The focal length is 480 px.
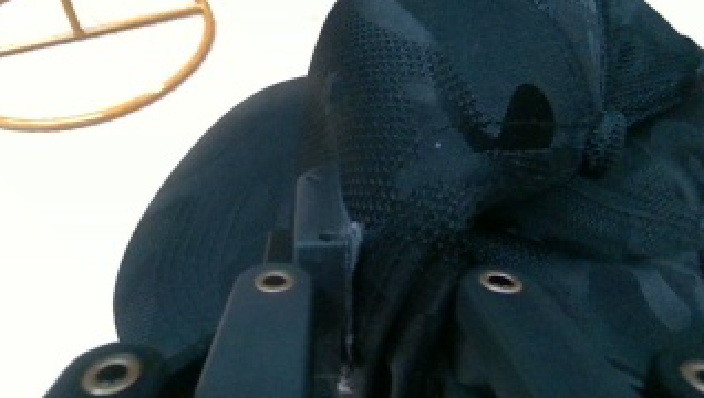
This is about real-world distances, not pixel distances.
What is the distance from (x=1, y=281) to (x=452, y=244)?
0.188 metres

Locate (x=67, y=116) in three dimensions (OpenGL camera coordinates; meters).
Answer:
(-0.148, 0.043, -0.237)

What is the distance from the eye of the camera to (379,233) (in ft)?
0.271

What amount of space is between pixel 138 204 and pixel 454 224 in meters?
0.169

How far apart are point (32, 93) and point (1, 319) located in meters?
0.133

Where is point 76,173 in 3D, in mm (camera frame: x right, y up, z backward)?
(-130, 12, -216)

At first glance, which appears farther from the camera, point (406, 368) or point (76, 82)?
point (76, 82)

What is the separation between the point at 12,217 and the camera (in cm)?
19.9

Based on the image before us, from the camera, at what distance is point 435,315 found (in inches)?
3.14

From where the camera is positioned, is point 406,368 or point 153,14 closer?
point 406,368

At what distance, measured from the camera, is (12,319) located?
0.567ft

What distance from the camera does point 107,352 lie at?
0.194 feet

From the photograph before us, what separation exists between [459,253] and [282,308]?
3.2 cm

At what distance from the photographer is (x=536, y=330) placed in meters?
0.065

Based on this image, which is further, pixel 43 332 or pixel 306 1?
pixel 306 1

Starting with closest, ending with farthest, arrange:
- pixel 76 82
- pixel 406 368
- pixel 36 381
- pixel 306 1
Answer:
1. pixel 406 368
2. pixel 36 381
3. pixel 76 82
4. pixel 306 1

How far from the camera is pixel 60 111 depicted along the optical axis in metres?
0.239

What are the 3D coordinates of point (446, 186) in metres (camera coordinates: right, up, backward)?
(0.016, 0.002, -0.085)

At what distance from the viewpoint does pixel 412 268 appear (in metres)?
0.081

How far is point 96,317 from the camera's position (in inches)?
6.95

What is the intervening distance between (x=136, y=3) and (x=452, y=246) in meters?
0.305

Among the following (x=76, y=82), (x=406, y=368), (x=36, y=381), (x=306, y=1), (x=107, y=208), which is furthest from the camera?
(x=306, y=1)
